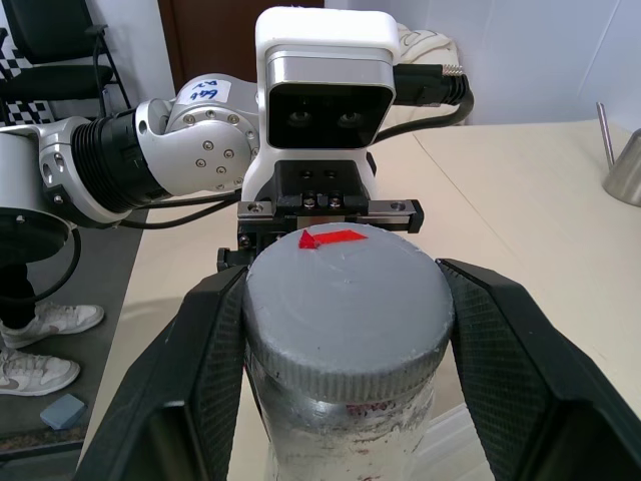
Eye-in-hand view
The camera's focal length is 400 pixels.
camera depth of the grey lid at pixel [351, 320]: 8.4 cm
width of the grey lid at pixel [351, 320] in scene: 4.5 cm
